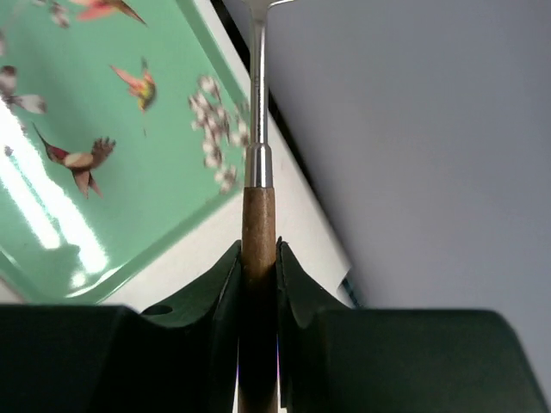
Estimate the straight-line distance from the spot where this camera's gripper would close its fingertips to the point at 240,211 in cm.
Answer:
27.3

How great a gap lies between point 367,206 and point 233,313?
40.9 centimetres

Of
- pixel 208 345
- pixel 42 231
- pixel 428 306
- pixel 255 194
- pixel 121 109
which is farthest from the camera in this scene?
pixel 428 306

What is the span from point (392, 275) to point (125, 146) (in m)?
0.41

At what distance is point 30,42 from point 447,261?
0.51 meters

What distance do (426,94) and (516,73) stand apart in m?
0.08

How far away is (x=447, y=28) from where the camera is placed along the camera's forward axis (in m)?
0.28

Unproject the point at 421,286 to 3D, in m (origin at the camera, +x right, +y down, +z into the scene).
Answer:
(0.212, 0.109, 0.487)

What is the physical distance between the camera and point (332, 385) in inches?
1.17

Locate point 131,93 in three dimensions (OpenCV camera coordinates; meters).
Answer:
(-0.150, -0.123, 0.347)

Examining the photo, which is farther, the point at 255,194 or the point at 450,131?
the point at 450,131

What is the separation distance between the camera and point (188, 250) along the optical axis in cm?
37.4

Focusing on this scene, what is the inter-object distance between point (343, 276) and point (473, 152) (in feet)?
0.87

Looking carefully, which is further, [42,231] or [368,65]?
[368,65]

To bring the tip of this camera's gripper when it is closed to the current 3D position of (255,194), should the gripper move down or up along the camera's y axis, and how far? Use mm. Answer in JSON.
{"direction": "up", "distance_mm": 23}

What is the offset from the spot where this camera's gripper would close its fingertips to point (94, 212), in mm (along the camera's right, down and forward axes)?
(-166, -15, 168)

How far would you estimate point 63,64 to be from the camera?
31.1 centimetres

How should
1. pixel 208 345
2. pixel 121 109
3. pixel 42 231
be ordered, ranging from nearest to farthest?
pixel 208 345 < pixel 42 231 < pixel 121 109

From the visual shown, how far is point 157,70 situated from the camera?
1.202ft

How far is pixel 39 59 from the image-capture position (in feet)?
0.98

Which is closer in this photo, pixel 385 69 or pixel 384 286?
pixel 385 69

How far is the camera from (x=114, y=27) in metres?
0.34

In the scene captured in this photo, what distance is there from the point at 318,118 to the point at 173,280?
0.27 m

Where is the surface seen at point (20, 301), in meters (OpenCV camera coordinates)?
(-0.214, 0.075, 0.278)

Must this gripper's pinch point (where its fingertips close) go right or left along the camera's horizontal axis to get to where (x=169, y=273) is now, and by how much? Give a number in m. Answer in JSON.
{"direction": "left", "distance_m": 0.107}

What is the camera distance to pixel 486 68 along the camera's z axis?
281mm

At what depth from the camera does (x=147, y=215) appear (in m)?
0.35
